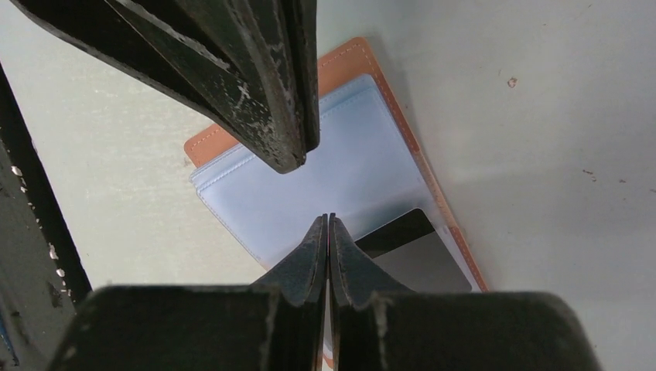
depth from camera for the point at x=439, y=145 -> approximately 158 millimeters
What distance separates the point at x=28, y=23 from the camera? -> approximately 161 millimeters
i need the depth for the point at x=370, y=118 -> approximately 147 millimeters
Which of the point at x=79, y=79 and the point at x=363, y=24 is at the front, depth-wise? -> the point at x=363, y=24
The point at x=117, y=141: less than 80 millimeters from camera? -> no
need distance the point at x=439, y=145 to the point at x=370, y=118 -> approximately 37 millimeters
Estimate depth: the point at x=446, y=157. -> approximately 159 millimeters
